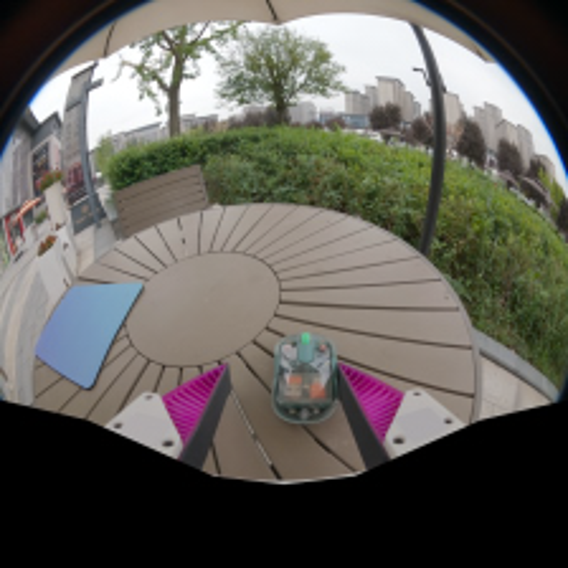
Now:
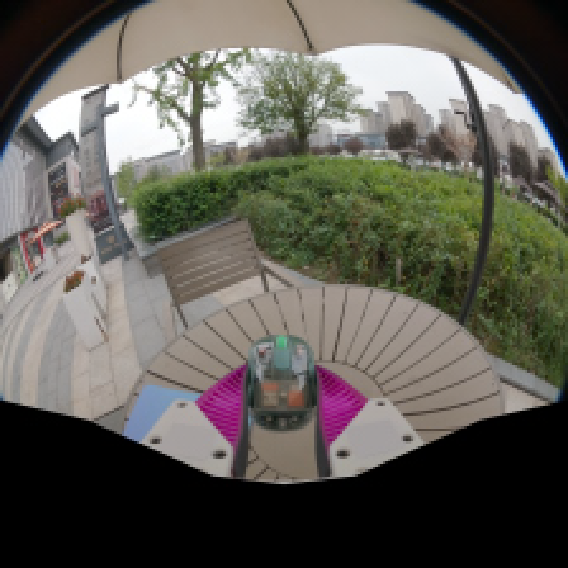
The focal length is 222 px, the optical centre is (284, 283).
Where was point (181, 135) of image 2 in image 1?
[159, 106]
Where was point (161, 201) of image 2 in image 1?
[132, 166]
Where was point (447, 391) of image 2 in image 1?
[372, 289]
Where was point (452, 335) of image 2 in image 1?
[385, 243]
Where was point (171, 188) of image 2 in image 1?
[142, 153]
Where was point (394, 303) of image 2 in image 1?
[320, 215]
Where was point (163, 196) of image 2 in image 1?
[134, 161]
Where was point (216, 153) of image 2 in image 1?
[196, 125]
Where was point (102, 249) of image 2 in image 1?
[77, 219]
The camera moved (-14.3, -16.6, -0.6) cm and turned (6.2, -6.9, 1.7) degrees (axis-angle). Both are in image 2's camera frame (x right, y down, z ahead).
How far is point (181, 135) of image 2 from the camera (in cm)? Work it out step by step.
In image 1: (159, 106)
Lens distortion: too large to triangulate
Estimated depth ~ 405.8 cm
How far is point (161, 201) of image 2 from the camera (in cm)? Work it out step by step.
In image 1: (132, 166)
Lens distortion: too large to triangulate
Estimated depth ~ 274.8 cm
